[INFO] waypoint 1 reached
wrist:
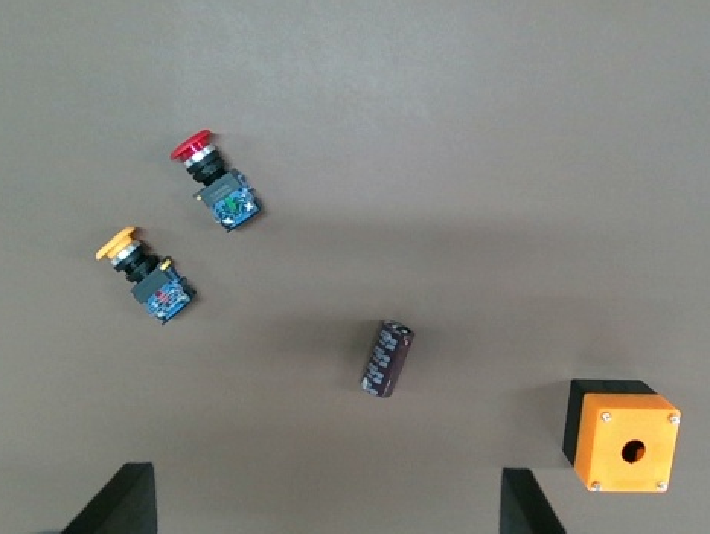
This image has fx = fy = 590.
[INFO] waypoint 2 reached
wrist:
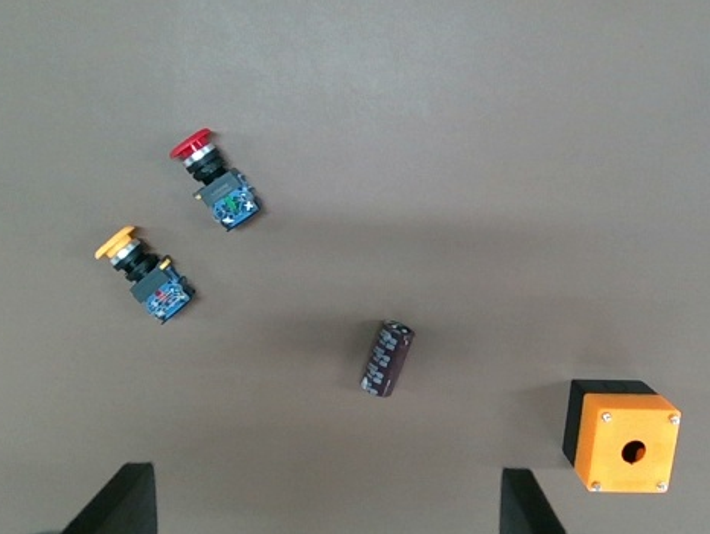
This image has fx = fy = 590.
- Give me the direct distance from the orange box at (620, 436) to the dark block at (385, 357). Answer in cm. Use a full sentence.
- The orange box at (620, 436) and the dark block at (385, 357) sit about 20.9 cm from each other.
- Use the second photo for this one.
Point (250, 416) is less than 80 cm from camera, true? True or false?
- True.
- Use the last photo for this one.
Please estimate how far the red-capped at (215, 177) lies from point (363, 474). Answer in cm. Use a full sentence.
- The direct distance between the red-capped at (215, 177) and point (363, 474) works out to 30.7 cm.
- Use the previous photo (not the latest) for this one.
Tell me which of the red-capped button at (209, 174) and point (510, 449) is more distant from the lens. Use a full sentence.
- Of the red-capped button at (209, 174) and point (510, 449), the more distant from the viewpoint is point (510, 449).
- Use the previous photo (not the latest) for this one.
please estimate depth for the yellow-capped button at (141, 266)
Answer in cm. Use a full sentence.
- The yellow-capped button at (141, 266) appears at a camera distance of 48.7 cm.
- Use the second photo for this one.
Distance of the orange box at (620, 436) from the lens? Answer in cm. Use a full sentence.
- The depth of the orange box at (620, 436) is 48.9 cm.
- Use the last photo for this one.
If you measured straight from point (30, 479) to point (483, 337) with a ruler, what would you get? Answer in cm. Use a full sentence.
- The distance of point (30, 479) from point (483, 337) is about 44.2 cm.
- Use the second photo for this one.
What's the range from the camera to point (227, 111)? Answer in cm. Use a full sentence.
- From where the picture was taken, point (227, 111) is about 48.4 cm away.
